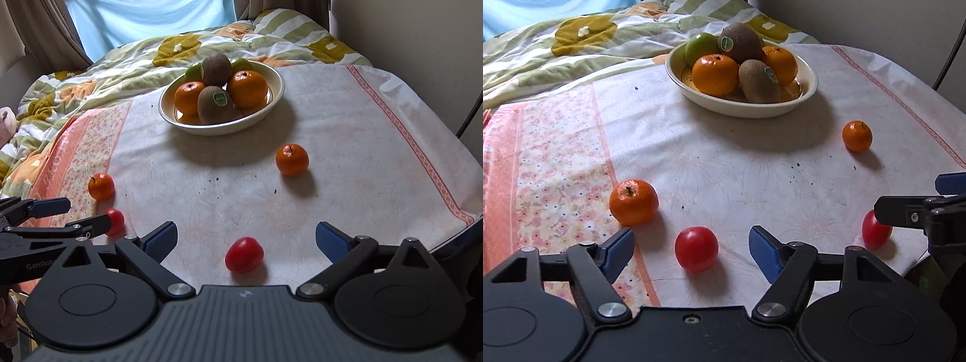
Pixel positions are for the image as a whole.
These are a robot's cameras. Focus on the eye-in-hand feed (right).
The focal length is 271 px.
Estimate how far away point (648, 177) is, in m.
0.252
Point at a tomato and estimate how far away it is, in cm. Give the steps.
Location: (696, 248)
Edges: (688, 227), (705, 271)
Size in the image = √((705 - 688)² + (271 - 227)²) = 47 px
True size ≈ 3.4 cm
Depth = focal length × true size / size in the image = 271 × 3.4 / 47 = 19.6 cm
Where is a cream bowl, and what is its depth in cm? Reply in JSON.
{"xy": [808, 79], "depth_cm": 32.5}
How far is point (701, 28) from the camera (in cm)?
85.0
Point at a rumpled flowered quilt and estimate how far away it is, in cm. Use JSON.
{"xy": [515, 65], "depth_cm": 77.4}
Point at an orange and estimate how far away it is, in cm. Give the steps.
Location: (634, 202)
Edges: (610, 211), (656, 194)
Size in the image = √((656 - 610)² + (211 - 194)²) = 49 px
True size ≈ 3.9 cm
Depth = focal length × true size / size in the image = 271 × 3.9 / 49 = 21.6 cm
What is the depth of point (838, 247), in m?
0.201
